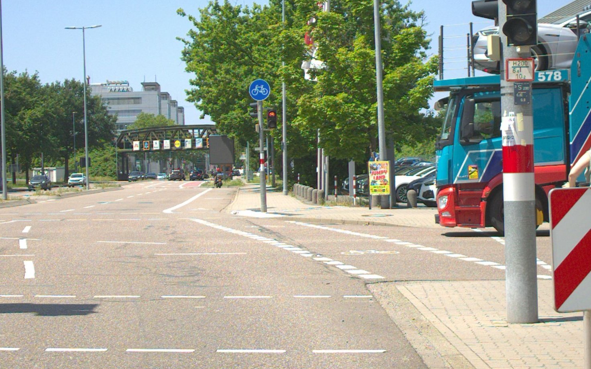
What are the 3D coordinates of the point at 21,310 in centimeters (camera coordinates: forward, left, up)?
(1352, 270, -123)

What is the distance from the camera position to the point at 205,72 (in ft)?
230

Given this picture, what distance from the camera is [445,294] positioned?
588 inches

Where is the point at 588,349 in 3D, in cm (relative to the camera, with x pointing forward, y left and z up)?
(1090, -231, -129)

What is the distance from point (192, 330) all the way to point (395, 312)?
244 cm

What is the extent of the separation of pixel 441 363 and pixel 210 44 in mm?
63385

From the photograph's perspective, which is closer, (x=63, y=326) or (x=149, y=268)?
(x=63, y=326)

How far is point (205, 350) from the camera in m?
10.8

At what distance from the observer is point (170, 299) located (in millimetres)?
14644

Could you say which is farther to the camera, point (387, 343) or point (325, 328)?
point (325, 328)

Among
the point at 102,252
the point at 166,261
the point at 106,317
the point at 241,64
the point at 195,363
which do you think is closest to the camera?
the point at 195,363

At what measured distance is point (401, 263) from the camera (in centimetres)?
1913

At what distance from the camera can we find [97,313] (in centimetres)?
1329

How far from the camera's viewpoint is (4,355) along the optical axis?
415 inches

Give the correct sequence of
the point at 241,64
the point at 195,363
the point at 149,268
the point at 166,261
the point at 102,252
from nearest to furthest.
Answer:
the point at 195,363, the point at 149,268, the point at 166,261, the point at 102,252, the point at 241,64

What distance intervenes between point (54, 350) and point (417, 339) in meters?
3.02

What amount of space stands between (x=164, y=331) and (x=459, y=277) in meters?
5.97

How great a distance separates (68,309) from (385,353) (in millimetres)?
4128

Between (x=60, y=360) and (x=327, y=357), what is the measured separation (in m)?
2.01

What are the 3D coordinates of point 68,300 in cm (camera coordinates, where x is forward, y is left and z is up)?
(1456, 240, -122)

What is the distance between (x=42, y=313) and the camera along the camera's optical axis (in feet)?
43.5

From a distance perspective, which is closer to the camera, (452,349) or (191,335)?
(452,349)

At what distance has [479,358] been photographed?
409 inches
